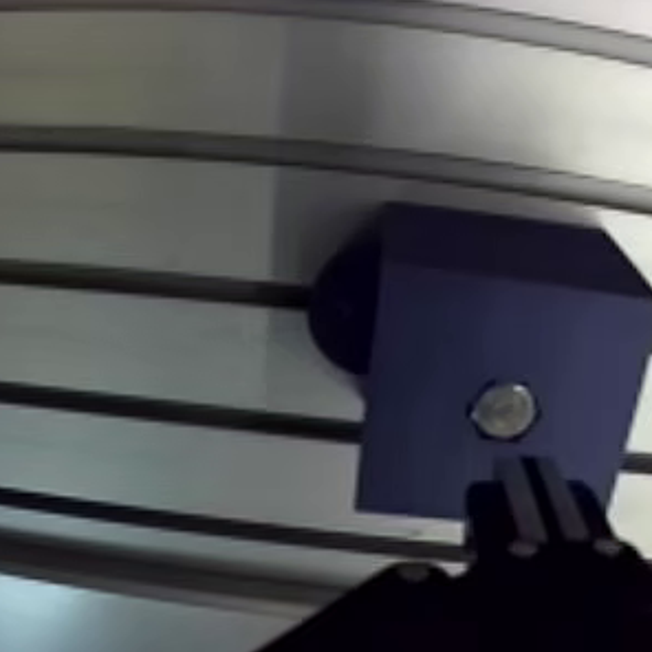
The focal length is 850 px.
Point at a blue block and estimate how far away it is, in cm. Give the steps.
Location: (518, 305)
Edges: (370, 356), (642, 379)
Size in pixels = sqrt((642 - 370)^2 + (379 - 356)^2) = 273 px
Physical size: about 7.4 cm
Distance = focal length * physical size / size in pixels = 850 * 7.4 / 273 = 23.0 cm
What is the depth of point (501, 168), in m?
0.270
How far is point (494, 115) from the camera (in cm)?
25.7
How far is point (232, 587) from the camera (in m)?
0.342
